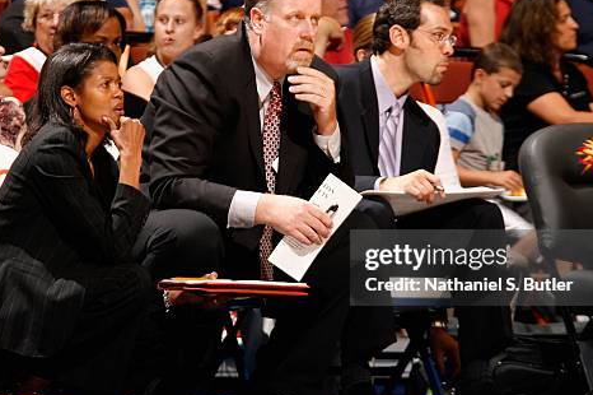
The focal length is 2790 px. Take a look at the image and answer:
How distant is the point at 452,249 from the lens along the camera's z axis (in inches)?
398

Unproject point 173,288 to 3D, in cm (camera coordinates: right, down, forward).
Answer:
(-36, 27, 826)

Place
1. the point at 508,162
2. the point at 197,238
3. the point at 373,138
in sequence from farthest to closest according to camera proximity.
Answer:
1. the point at 508,162
2. the point at 373,138
3. the point at 197,238

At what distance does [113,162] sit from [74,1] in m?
3.49

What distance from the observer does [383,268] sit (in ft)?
30.9

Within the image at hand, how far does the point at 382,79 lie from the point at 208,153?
2.02m

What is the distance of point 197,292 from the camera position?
27.1 feet

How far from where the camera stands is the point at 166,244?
8780 mm

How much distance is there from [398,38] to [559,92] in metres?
3.58

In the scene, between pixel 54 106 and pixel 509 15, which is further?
pixel 509 15

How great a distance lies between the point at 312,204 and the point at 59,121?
88cm

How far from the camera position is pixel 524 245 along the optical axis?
1191 cm

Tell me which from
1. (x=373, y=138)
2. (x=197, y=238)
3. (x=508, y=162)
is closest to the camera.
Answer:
(x=197, y=238)

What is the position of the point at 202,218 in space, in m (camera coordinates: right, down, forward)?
(-0.29, 0.07, 8.69)

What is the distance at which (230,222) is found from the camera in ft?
29.0

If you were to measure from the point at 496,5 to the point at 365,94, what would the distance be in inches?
243

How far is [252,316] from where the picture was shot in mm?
10572

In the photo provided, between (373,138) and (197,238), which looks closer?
(197,238)

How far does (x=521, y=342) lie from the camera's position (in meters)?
10.5

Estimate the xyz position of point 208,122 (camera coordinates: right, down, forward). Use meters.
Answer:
(-0.29, -0.24, 9.08)

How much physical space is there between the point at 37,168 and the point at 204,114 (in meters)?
0.74

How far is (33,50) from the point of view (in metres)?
12.8
